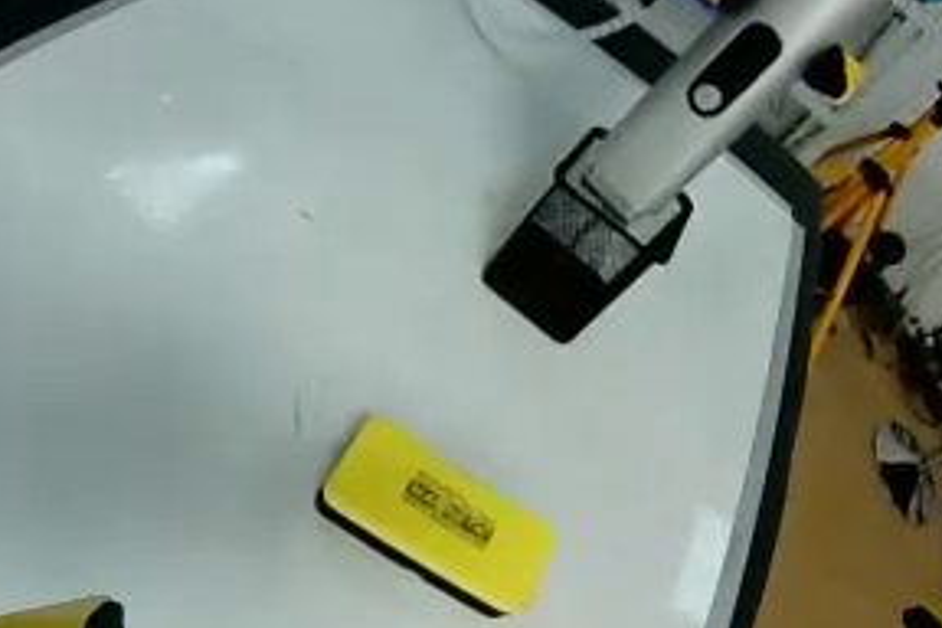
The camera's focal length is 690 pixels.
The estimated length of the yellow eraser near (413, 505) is 11 centimetres.
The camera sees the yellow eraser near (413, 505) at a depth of 30 centimetres.
